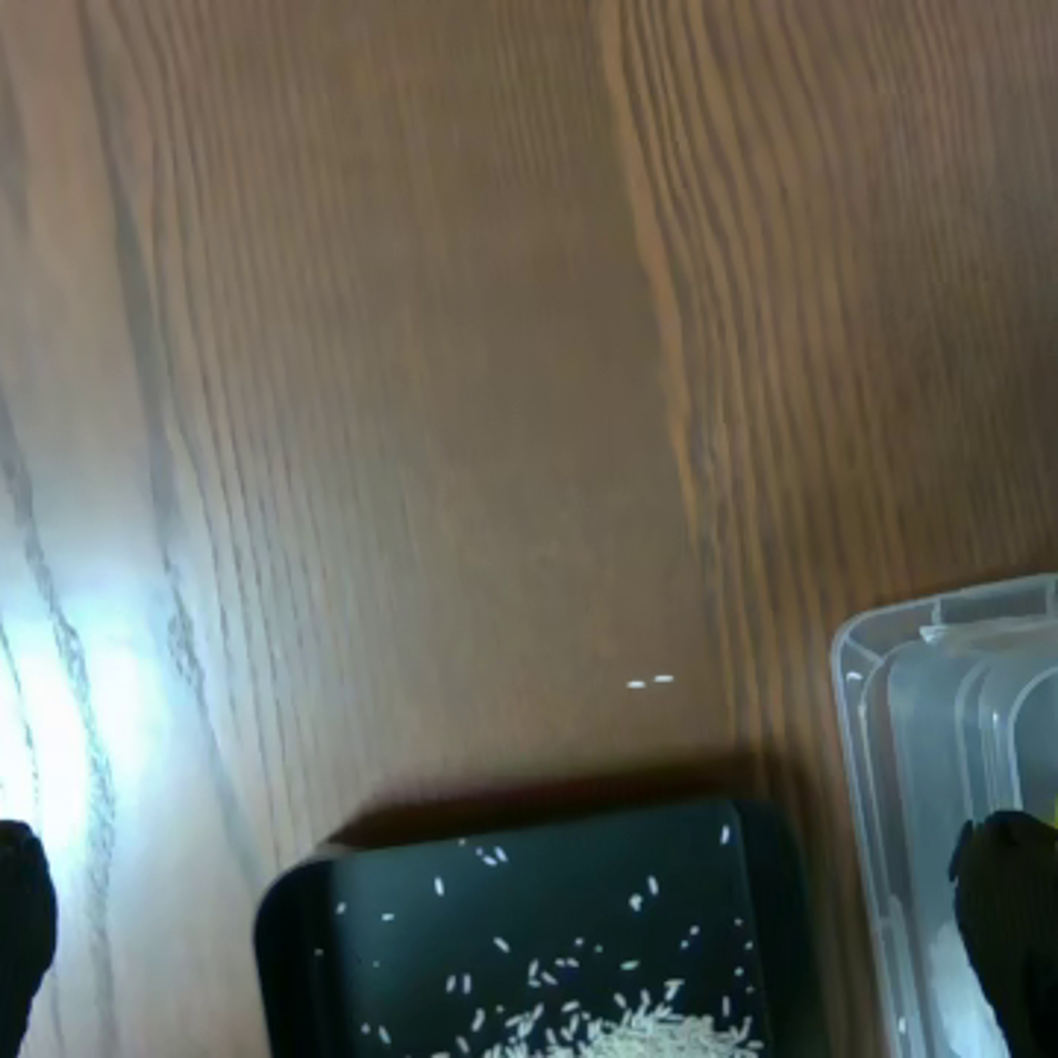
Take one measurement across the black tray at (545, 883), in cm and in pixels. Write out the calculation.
True span: about 20.8 cm
Edges: (257, 928), (806, 928)
Apparent span = 806 - 257 = 549 px
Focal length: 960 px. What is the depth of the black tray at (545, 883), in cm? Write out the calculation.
Depth = focal length * true span / apparent span = 960 * 20.8 / 549 = 36.4 cm
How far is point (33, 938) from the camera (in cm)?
9.3
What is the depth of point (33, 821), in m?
0.35
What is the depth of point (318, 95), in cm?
36.2
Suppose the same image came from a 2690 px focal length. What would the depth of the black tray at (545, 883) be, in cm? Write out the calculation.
Depth = focal length * true span / apparent span = 2690 * 20.8 / 549 = 101.9 cm
